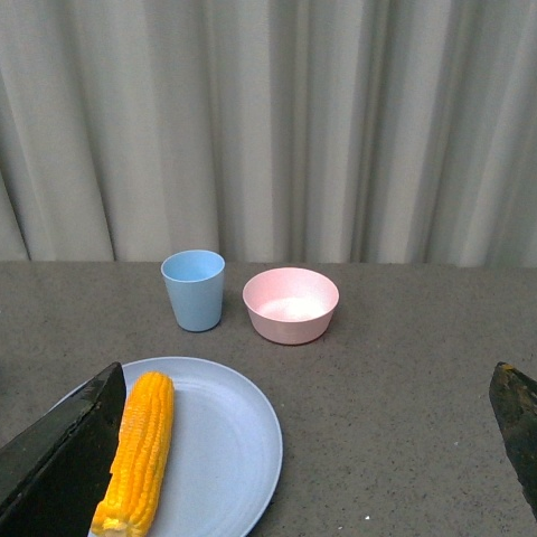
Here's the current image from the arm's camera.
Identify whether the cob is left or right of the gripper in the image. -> left
